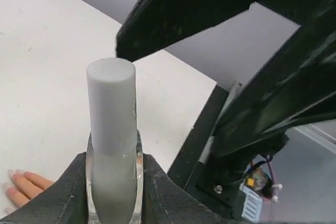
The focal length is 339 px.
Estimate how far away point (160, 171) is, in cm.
12.4
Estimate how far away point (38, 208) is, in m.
0.087
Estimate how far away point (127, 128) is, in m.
0.111
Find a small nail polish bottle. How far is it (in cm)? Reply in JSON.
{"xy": [115, 198], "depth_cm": 12.2}
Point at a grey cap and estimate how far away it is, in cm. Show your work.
Pixel: (111, 103)
Opposite edges: (91, 144), (136, 142)
Size in pixels = sqrt((136 - 91)^2 + (144 - 142)^2) = 45 px
Physical size ≈ 1.5 cm
Depth = focal length * physical size / size in pixels = 339 * 1.5 / 45 = 11.3 cm
